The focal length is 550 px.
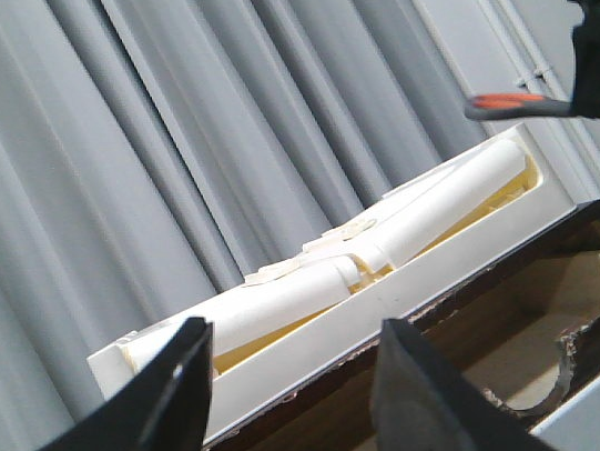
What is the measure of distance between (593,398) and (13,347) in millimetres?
756

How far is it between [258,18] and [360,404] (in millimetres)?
809

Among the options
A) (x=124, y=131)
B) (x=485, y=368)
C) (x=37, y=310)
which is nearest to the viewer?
(x=485, y=368)

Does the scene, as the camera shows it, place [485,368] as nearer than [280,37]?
Yes

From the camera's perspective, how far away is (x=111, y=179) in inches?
33.22

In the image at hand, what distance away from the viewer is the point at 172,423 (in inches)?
3.08

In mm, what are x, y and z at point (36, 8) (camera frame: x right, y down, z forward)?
(-415, -341, 849)

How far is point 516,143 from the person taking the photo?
38.9cm

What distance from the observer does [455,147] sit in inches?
43.51

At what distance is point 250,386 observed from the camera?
0.315 metres

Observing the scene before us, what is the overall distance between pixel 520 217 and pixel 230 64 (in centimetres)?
67.2

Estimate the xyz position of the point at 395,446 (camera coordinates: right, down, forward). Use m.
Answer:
(0.017, 0.038, 0.099)

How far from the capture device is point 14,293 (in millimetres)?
816

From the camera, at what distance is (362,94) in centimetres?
103.9

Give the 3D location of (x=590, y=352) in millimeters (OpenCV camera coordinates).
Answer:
(125, 54, 242)

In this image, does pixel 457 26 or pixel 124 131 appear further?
pixel 457 26

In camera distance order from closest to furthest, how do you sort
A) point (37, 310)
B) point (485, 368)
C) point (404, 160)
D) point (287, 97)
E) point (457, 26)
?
point (485, 368), point (37, 310), point (287, 97), point (404, 160), point (457, 26)

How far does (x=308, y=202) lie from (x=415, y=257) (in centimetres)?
57.8

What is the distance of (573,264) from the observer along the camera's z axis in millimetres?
410

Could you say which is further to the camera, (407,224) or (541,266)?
(541,266)

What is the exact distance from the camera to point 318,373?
32.2 cm

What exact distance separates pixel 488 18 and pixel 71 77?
33.98 inches

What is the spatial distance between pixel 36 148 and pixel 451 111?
2.547ft
